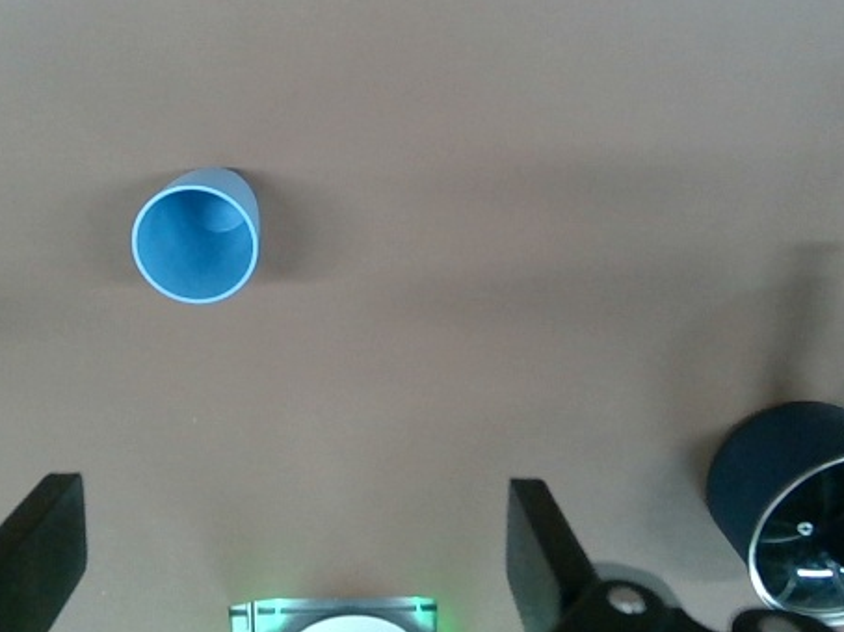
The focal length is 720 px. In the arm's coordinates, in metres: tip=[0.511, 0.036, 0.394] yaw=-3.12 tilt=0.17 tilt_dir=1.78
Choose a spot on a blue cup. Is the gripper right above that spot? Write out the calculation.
Blue cup: at (194, 235)
Going straight down, the gripper lands at: (312, 164)
Error right in the picture ~ -0.090 m
Error up in the picture ~ -0.048 m
Picture right, in the arm's axes = (cos(yaw), sin(yaw)) = (cos(-3.12), sin(-3.12)) = (-1.000, -0.022)
Picture up, in the arm's axes = (-sin(yaw), cos(yaw)) = (0.022, -1.000)
Move = error right * picture right + error up * picture up = -0.090 * (-1.000, -0.022) + (-0.048) * (0.022, -1.000) = (0.089, 0.050) m
New position = tip + move = (0.511, 0.036) + (0.089, 0.050) = (0.600, 0.086) m
Distance to move = sqrt(0.089**2 + 0.050**2) = 0.102 m
Lined up (within 0.02 m)? 0.102 >= 0.02, so no
